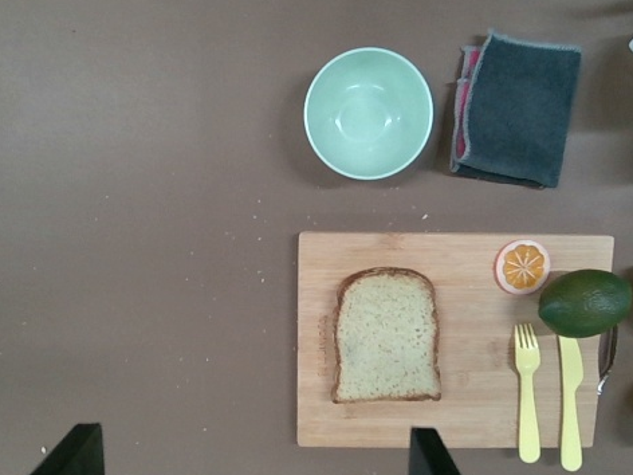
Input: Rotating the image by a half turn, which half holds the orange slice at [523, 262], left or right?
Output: left
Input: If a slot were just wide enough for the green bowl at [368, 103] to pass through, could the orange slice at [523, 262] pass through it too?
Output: yes
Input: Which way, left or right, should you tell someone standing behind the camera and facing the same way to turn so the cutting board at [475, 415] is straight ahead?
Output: right
